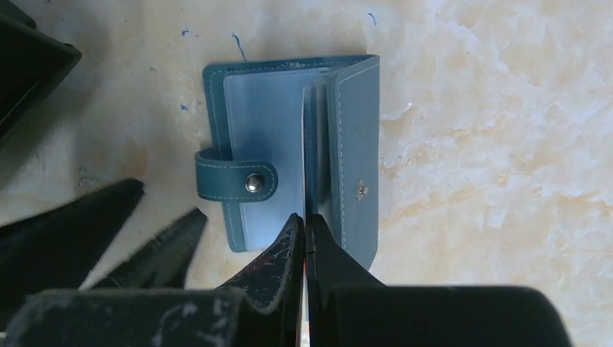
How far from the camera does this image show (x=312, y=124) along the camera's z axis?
13.9 cm

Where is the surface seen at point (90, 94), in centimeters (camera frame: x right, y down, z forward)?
(-10.2, -3.7, 17.5)

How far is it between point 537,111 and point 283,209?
162 mm

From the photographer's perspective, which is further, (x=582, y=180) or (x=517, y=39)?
(x=582, y=180)

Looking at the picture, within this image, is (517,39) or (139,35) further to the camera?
(517,39)

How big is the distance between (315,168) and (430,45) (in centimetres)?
10.2

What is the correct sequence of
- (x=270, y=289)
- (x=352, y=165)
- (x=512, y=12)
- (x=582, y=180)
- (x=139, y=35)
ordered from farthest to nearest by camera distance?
(x=582, y=180) → (x=512, y=12) → (x=139, y=35) → (x=352, y=165) → (x=270, y=289)

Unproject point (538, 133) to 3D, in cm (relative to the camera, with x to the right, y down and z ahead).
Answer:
(14.3, -2.4, 21.9)

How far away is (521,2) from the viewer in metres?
0.19

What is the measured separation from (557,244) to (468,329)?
11.02 inches

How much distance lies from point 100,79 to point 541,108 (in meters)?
0.24

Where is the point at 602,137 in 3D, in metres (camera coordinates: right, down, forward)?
(0.190, -0.023, 0.227)

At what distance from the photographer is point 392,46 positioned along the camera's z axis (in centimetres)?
18.7

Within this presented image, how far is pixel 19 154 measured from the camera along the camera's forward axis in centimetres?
18.0

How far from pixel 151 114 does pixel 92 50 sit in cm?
3.7

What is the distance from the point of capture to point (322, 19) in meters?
0.18

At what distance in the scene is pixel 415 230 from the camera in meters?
0.23

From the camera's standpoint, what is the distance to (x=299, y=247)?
10.9 cm

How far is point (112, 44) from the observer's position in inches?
6.64

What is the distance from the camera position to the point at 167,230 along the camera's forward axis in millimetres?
158

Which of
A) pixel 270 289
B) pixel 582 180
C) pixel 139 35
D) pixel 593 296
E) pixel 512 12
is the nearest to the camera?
pixel 270 289

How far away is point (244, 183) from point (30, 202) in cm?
11.0

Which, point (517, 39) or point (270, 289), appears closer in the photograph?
point (270, 289)
